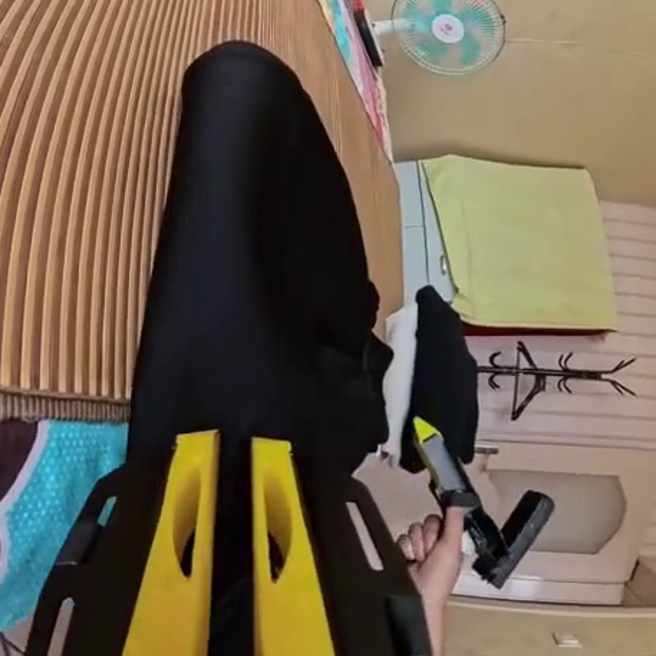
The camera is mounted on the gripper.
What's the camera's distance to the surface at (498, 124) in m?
Roughly 2.53 m.
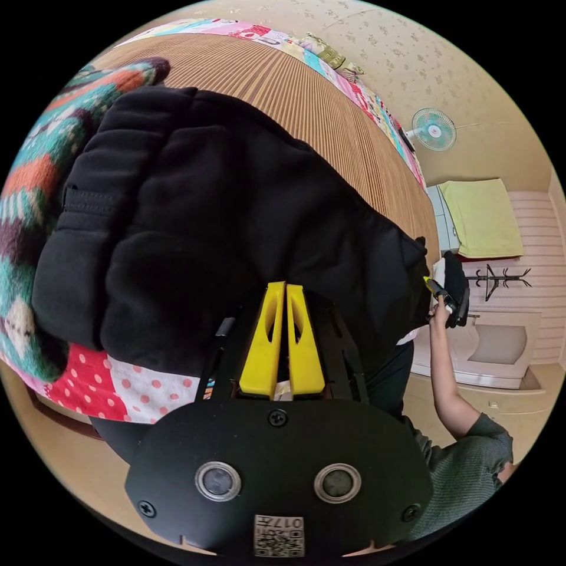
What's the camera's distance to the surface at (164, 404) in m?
Roughly 0.13 m.
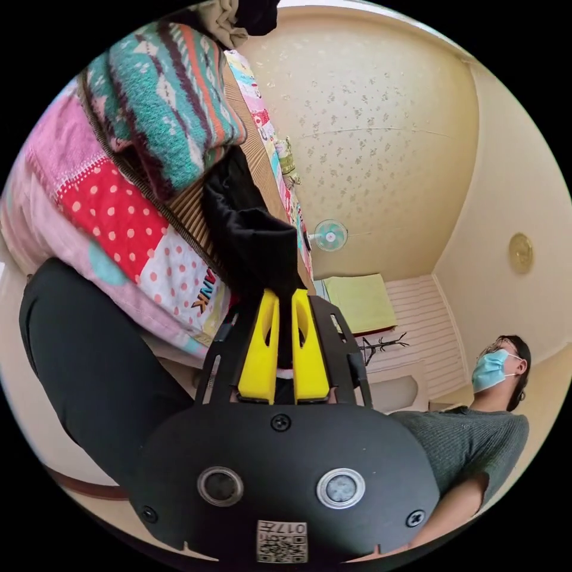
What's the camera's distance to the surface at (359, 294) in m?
Roughly 3.24 m.
